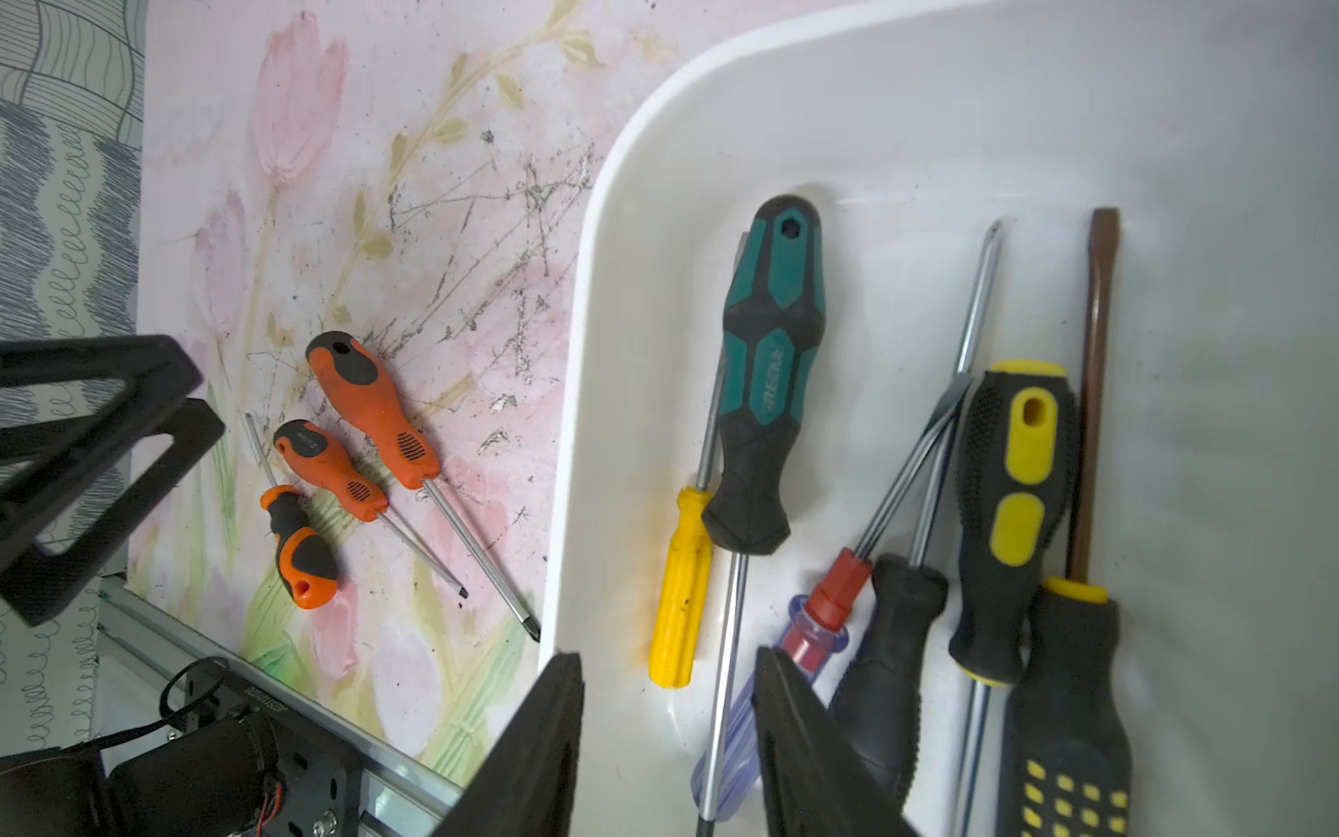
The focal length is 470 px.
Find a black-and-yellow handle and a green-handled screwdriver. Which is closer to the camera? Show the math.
Black-and-yellow handle: at (1020, 428), depth: about 12.2 cm
Green-handled screwdriver: at (774, 300), depth: about 14.5 cm
Compare the depths: 12.2 < 14.5
Answer: black-and-yellow handle
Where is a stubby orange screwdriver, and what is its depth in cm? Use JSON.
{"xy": [314, 451], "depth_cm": 27.4}
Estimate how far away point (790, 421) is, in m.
0.151
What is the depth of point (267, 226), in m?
0.337
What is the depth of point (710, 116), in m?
0.133
